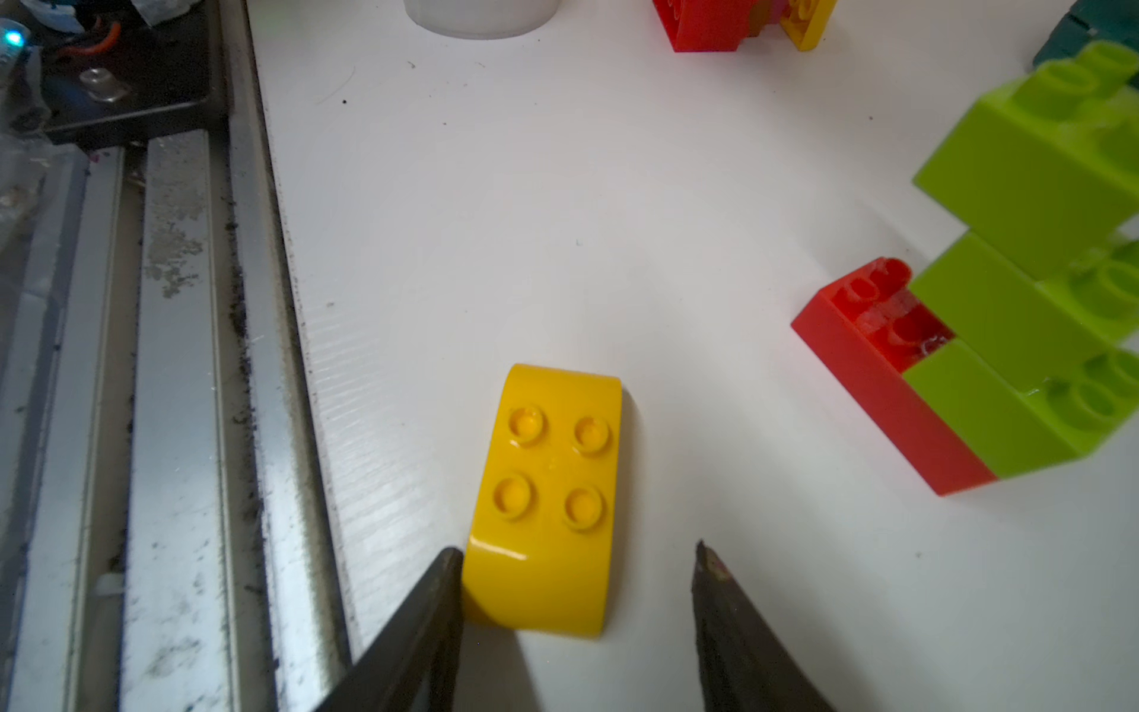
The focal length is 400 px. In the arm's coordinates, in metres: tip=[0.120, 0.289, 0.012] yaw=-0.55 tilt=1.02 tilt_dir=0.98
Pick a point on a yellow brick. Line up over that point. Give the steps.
Yellow brick: at (546, 493)
Where the gripper would land: (581, 576)
Gap right in the image ~ -0.009 m
Gap up in the image ~ 0.016 m
Image right, in the arm's axes = (cos(yaw), sin(yaw)) = (cos(-0.55), sin(-0.55)) = (0.853, -0.523)
Image up, in the arm's axes = (-sin(yaw), cos(yaw)) = (0.523, 0.853)
Move = gap right * image right + gap up * image up = -0.009 * (0.853, -0.523) + 0.016 * (0.523, 0.853) = (0.001, 0.018) m
Target = tip + move = (0.120, 0.289) + (0.001, 0.018) = (0.121, 0.307) m
Length of the move = sqrt(0.001**2 + 0.018**2) = 0.018 m
Already lined up (within 0.02 m)? 0.018 < 0.02, so yes
